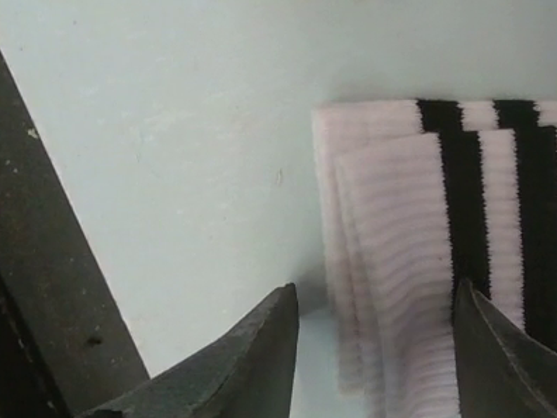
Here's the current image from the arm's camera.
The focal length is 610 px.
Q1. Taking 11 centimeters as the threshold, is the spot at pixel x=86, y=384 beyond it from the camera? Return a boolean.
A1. True

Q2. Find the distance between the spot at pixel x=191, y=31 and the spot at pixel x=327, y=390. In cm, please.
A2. 9.5

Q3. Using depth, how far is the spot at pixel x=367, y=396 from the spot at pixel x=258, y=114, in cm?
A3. 7.5

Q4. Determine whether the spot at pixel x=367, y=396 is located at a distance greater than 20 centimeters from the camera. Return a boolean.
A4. False

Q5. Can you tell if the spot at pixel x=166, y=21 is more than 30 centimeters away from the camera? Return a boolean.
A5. False

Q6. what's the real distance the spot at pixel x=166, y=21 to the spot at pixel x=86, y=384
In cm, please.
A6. 10.1

